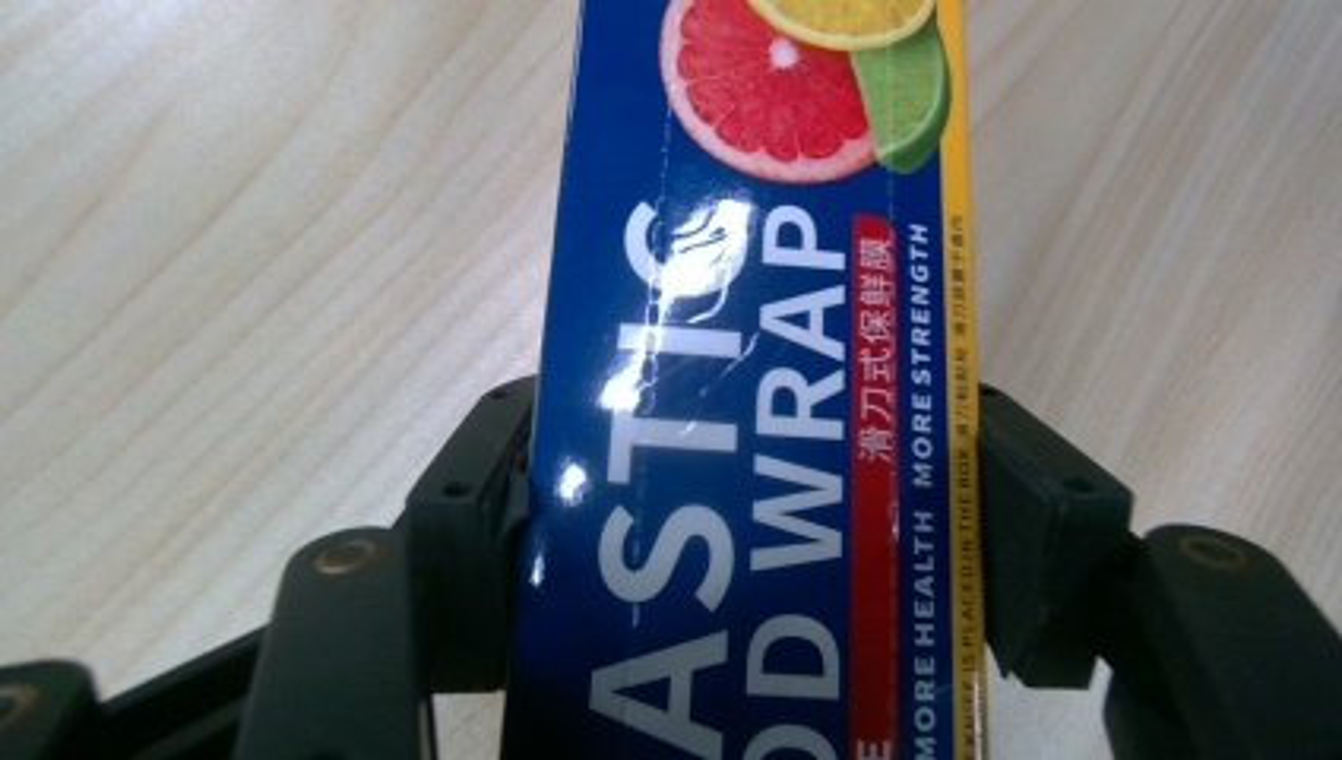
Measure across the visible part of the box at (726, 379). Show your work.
Actual span ~ 5.3 cm
Opposite edges: (542, 379), (973, 379)
Apparent span = 973 - 542 = 431 px
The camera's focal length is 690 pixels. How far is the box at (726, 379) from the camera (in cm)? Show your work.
Depth = focal length * actual span / apparent span = 690 * 5.3 / 431 = 8.5 cm
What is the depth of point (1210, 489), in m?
0.139
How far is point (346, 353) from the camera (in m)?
0.125
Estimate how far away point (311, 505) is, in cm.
12.0
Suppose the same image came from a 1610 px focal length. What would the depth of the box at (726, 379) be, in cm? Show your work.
Depth = focal length * actual span / apparent span = 1610 * 5.3 / 431 = 19.8 cm
